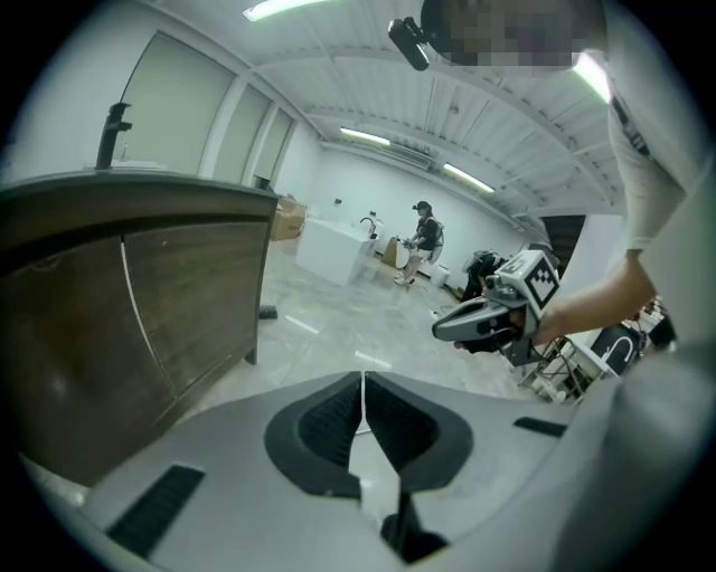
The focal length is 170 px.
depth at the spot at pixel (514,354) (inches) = 7.4
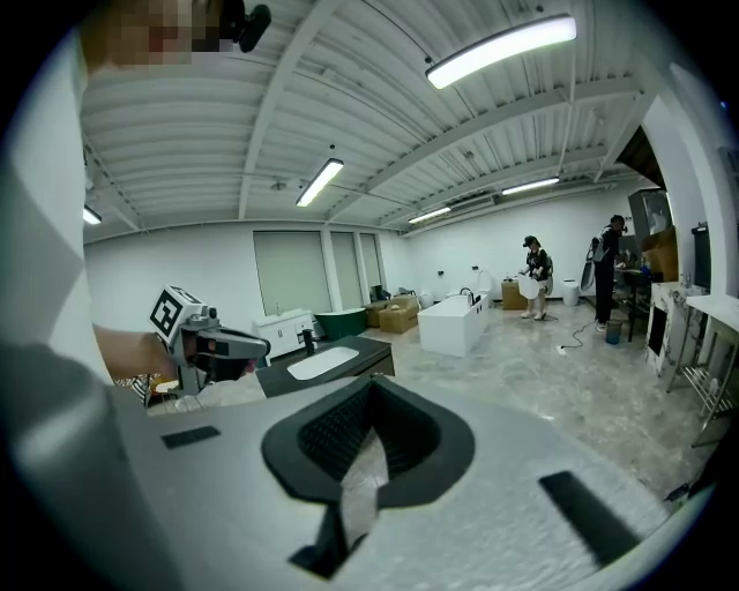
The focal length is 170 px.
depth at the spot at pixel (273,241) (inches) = 134.6
